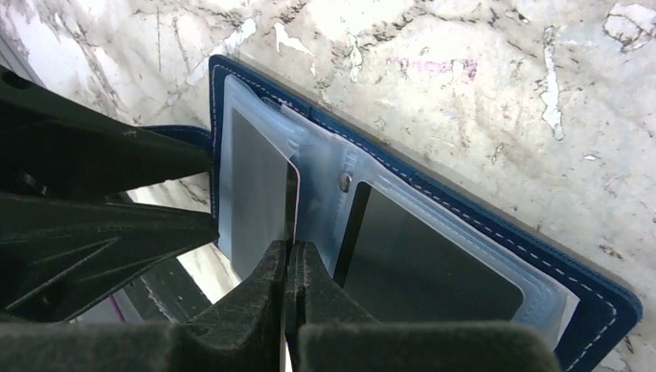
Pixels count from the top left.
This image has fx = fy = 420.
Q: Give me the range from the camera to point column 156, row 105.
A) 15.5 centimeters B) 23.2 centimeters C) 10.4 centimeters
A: B
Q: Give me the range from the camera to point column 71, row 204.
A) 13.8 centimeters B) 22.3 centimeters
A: A
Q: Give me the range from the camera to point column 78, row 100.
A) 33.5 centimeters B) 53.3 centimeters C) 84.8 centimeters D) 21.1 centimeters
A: A
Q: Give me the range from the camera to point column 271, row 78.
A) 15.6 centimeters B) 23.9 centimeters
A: A
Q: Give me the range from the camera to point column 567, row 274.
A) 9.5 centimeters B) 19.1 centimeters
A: A
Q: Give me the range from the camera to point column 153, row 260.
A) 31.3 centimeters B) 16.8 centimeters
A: B
